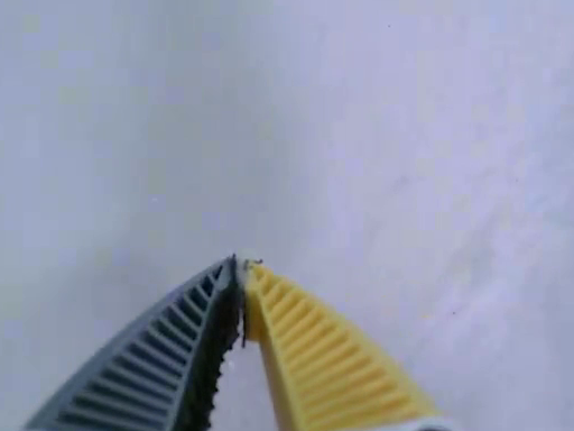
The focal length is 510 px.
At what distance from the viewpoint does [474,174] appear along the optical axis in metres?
0.168

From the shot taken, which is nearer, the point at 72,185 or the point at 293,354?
the point at 293,354

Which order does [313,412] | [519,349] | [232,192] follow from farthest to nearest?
[232,192] → [519,349] → [313,412]

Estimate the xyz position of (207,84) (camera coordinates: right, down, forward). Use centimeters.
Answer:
(-3.0, -4.9, 18.7)

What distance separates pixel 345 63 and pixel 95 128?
0.098m

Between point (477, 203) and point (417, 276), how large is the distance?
0.031 metres

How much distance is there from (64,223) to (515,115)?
6.52 inches

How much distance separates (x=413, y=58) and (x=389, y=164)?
38 millimetres

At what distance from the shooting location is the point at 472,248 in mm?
167

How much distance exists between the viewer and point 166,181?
187 mm

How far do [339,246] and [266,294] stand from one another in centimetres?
6.3

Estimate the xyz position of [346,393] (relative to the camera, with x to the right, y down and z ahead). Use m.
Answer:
(0.010, 0.030, 0.088)

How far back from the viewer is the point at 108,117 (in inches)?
7.59

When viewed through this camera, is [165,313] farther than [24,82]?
No

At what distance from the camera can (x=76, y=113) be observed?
0.195 metres

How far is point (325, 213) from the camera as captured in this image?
0.176 metres

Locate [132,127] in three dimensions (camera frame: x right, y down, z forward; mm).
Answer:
(-59, -34, 191)

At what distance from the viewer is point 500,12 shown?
0.560 ft

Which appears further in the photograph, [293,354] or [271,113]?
[271,113]

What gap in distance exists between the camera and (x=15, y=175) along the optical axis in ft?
0.647

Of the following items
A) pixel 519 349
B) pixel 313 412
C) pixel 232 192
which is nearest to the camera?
pixel 313 412

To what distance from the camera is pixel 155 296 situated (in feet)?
0.603

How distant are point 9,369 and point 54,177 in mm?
74
